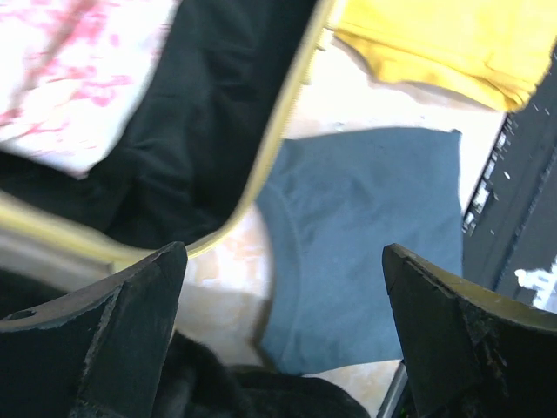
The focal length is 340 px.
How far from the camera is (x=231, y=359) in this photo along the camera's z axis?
371mm

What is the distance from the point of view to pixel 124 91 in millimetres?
286

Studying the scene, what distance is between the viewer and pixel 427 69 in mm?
318

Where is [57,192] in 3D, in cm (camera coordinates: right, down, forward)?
(-19.4, -1.5, 28.9)

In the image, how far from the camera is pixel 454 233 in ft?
1.116

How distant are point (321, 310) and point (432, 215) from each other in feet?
0.477

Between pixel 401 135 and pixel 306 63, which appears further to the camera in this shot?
pixel 401 135

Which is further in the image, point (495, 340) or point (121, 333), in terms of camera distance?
point (121, 333)

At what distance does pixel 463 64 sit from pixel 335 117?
0.126 m

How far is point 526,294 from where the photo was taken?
381 mm

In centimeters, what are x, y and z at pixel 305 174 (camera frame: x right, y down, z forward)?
(2.2, -3.3, 32.5)

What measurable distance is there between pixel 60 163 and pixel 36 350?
11.01 inches

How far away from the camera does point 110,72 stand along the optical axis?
27.7 cm

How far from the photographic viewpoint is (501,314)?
7.3cm

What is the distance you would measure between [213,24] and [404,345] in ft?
1.018

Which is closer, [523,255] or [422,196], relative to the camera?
[422,196]

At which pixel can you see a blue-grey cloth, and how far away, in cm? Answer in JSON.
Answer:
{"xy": [365, 226], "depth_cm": 33.2}

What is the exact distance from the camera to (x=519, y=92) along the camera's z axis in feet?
1.066
